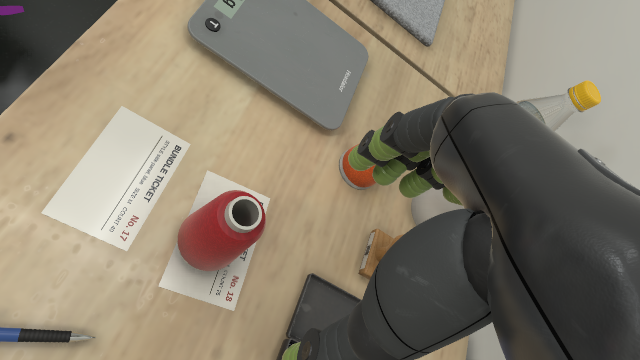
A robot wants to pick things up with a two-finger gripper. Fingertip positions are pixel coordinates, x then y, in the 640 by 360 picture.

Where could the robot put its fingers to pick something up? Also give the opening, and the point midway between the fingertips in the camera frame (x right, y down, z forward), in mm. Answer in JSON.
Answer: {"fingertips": [[202, 192], [253, 259]], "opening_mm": 69, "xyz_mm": [-76, 38, 332]}

